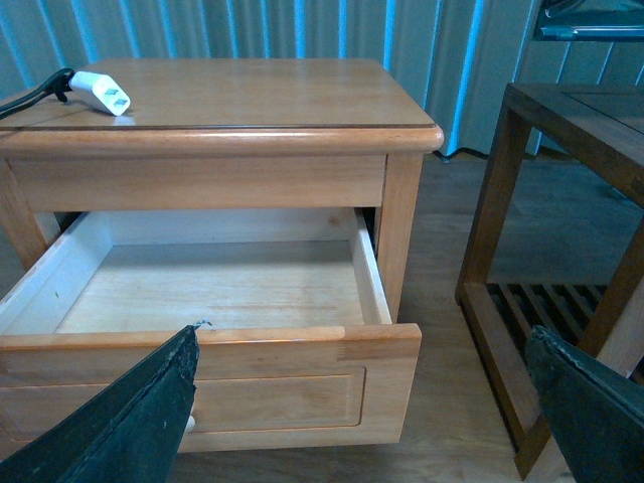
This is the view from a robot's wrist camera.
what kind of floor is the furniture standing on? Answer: grey-brown wood-look floor
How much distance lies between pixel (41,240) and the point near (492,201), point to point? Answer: 28.2 inches
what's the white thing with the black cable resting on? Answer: the wooden desktop
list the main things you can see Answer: wooden desk, open drawer, white power strip, dark wooden frame, blue curtain, gripper fingers
